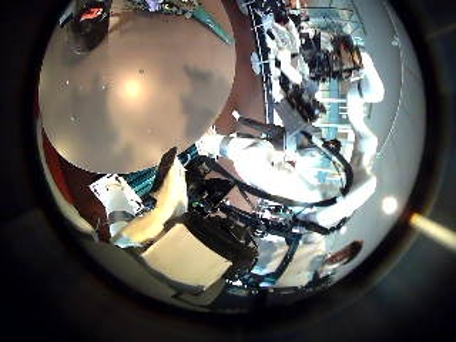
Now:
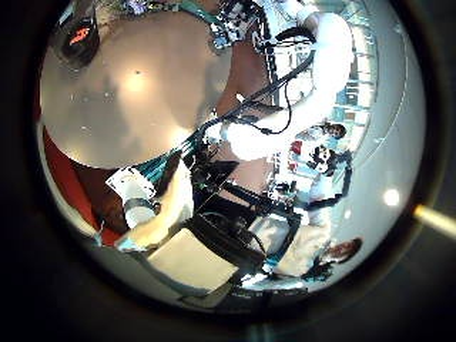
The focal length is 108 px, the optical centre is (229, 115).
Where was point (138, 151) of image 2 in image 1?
[130, 158]
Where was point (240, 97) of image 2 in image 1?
[236, 114]
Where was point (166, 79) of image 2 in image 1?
[168, 83]
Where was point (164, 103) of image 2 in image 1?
[163, 109]
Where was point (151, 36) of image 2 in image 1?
[160, 37]
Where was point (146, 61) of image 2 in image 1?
[150, 62]
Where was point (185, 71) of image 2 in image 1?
[190, 79]
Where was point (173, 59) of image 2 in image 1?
[178, 64]
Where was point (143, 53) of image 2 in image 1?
[149, 52]
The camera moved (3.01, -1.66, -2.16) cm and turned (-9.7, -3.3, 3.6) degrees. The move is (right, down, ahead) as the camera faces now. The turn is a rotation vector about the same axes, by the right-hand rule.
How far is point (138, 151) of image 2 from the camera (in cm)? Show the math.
In image 1: (130, 158)
Lens distortion: too large to triangulate
Depth ≈ 25.4 cm
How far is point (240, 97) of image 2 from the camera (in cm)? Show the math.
In image 1: (236, 114)
Lens distortion: small
With the camera's turn undone = (236, 114) rotated by (9.7, 3.3, -3.6) degrees = (242, 95)
Shift in x = 242 - 240 = 2 px, too small to triangulate
Depth ≈ 187.8 cm
